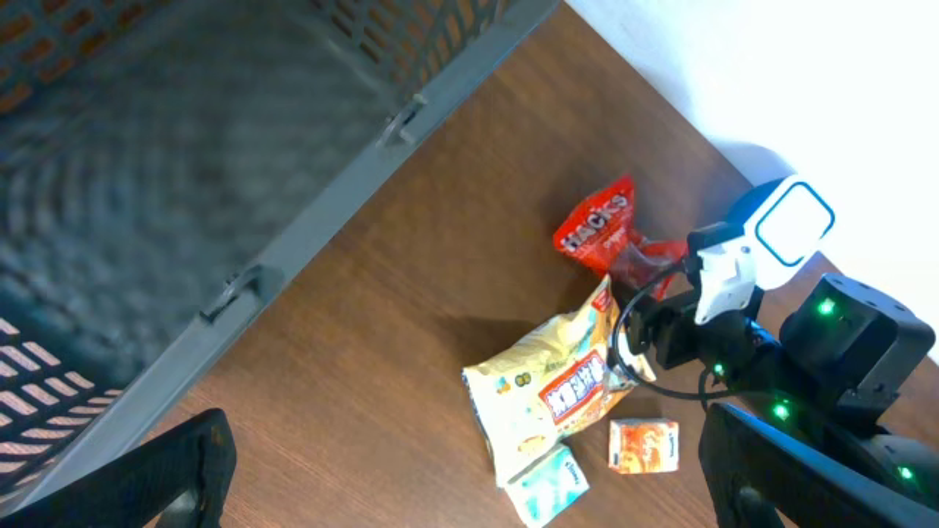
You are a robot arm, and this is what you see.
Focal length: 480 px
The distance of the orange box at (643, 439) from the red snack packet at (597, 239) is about 23 centimetres.
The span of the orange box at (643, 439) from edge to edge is 6 centimetres.
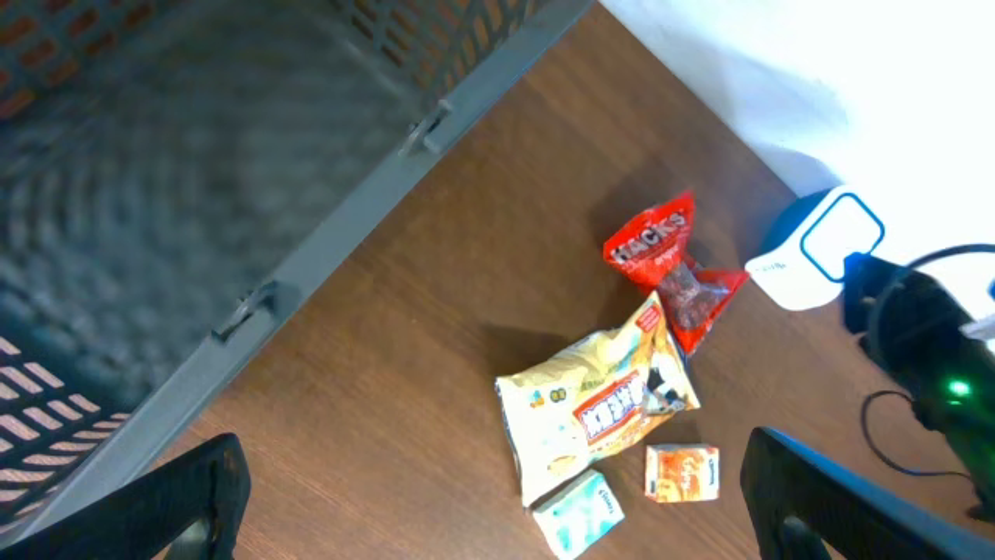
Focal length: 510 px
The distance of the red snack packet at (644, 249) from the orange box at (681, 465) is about 23 centimetres.
